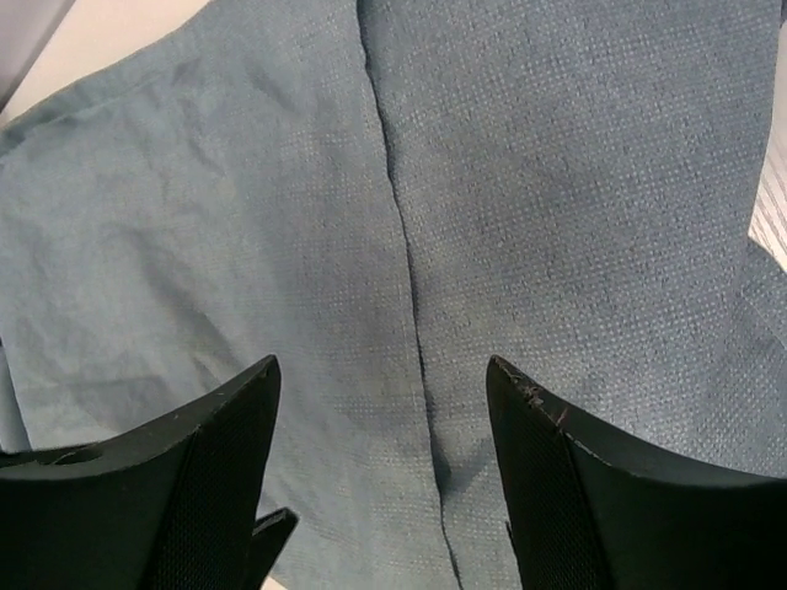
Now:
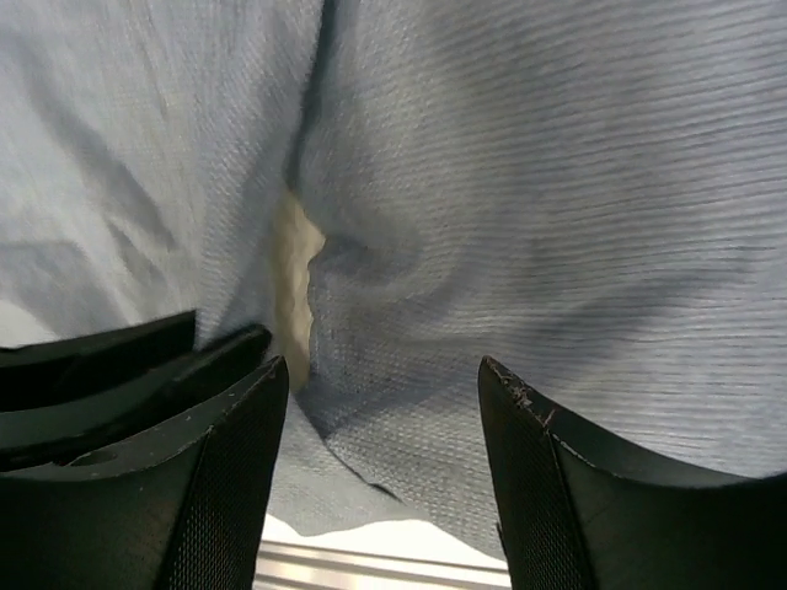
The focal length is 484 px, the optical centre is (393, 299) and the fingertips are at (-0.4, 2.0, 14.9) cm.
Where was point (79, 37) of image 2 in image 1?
[183, 229]
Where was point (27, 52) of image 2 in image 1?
[143, 241]
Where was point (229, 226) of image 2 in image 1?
[294, 350]
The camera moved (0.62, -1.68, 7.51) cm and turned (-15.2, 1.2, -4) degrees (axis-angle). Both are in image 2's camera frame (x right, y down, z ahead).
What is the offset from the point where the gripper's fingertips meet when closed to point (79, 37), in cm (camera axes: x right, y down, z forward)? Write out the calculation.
Match in image 1: (183, 229)
Lens distortion: small
Without the rotation = (183, 229) rotated by (15.2, -1.2, 4) degrees = (163, 71)
Parallax in x = 163 - 79 = 84 px
Pixels from centre = 163 - 393 = -230 px
Depth = (focal length · move right - pixels from centre · move ahead) / parallax = (484 · 0.62 - (-230) · 7.51) / 84 = (300.08 - (-1727.3)) / 84 = 2027.38 / 84 = 24.1 cm
Right of the camera ≈ -15.9 cm
Down from the camera ≈ -13.2 cm
Offset = (right, down, depth) - fingertips = (-15.9, -13.2, 24.1) - (-0.4, 2.0, 14.9) = (-15.5, -15.2, 9.2) cm
Between the fingers? no
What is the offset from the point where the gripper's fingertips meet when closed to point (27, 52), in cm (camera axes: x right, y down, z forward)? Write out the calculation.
Match in image 1: (143, 241)
Lens distortion: small
Without the rotation = (143, 241) rotated by (15.2, -1.2, 4) degrees = (120, 82)
Parallax in x = 120 - 27 = 93 px
Pixels from centre = 120 - 393 = -273 px
Depth = (focal length · move right - pixels from centre · move ahead) / parallax = (484 · 0.62 - (-273) · 7.51) / 93 = (300.08 - (-2050.23)) / 93 = 2350.31 / 93 = 25.3 cm
Right of the camera ≈ -19.4 cm
Down from the camera ≈ -13.1 cm
Offset = (right, down, depth) - fingertips = (-19.4, -13.1, 25.3) - (-0.4, 2.0, 14.9) = (-19.0, -15.1, 10.4) cm
Between the fingers? no
